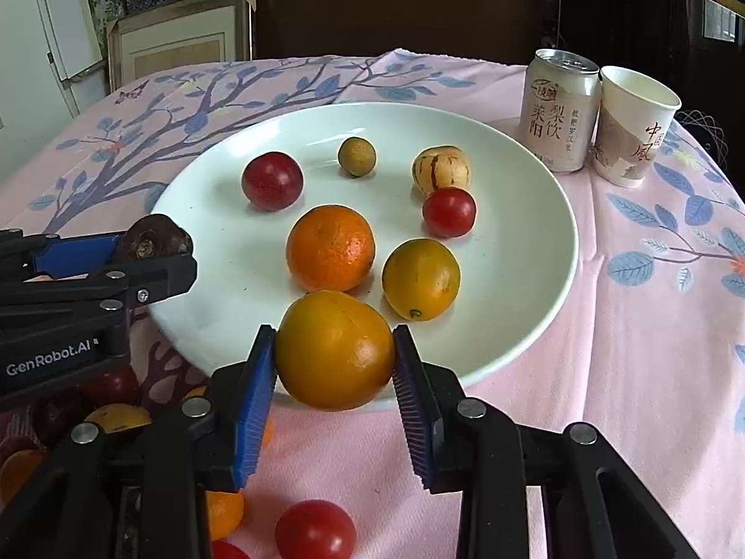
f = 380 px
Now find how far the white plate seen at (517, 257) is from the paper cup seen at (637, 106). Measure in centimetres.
15.3 cm
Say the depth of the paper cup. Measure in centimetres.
19.5 cm
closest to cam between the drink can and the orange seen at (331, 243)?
The orange
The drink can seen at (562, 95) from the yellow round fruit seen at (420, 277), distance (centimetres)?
18.5 cm
